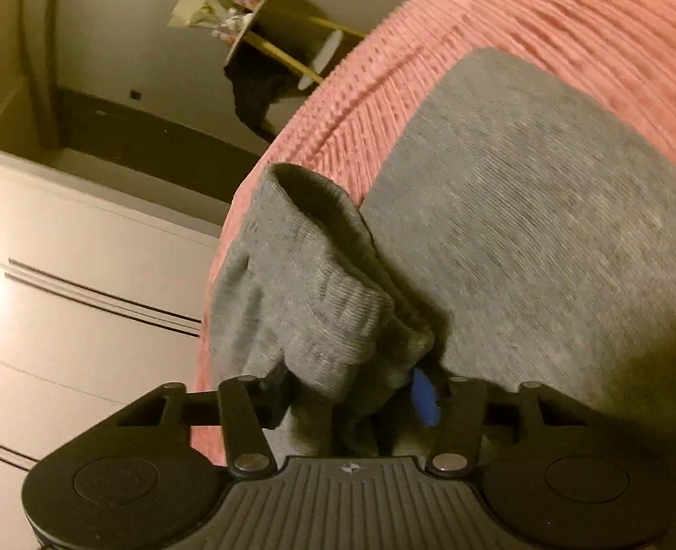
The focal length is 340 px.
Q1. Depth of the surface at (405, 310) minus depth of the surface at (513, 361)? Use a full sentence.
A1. The camera's distance to the surface at (405, 310) is greater than its distance to the surface at (513, 361) by 3.3 cm.

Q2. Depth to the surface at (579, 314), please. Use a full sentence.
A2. Relative to the camera, the surface at (579, 314) sits at a depth of 9.1 cm.

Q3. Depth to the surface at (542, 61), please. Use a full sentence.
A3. From where the picture was taken, the surface at (542, 61) is about 13.2 cm away.

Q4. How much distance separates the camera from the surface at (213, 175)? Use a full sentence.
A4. In camera coordinates, the surface at (213, 175) has a depth of 275.2 cm.

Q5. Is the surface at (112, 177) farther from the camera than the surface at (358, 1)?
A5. Yes

